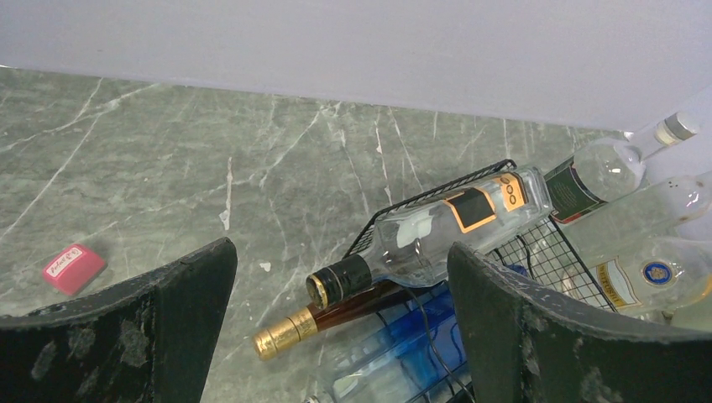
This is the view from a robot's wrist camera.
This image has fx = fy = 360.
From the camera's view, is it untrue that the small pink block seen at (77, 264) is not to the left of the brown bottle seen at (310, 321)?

yes

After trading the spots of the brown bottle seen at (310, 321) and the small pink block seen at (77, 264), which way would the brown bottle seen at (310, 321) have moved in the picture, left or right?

left

